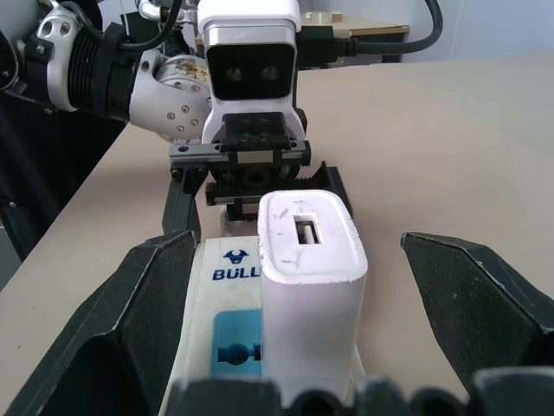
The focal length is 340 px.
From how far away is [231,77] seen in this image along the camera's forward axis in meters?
0.175

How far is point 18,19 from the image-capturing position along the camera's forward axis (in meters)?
0.216

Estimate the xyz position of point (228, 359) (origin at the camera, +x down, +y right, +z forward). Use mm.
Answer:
(53, -15, 118)

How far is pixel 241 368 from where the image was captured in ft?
0.370

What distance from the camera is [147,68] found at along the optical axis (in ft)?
0.796

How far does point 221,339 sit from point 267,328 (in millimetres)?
45

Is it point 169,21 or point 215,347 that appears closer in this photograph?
point 215,347

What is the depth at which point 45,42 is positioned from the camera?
0.722 feet

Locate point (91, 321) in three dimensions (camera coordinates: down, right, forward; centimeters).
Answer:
(2.0, -3.1, 5.9)

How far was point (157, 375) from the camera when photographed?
0.070m

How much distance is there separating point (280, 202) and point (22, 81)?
23.1 cm

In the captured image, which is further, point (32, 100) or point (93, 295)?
point (32, 100)

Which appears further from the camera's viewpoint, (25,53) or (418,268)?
(25,53)

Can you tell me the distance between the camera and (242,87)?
0.183 metres

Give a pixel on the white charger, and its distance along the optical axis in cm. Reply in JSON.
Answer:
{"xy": [312, 286], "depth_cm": 7.4}

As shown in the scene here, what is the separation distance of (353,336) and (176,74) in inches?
8.84

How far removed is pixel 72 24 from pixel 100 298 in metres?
0.235

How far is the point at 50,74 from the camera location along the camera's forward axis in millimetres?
225
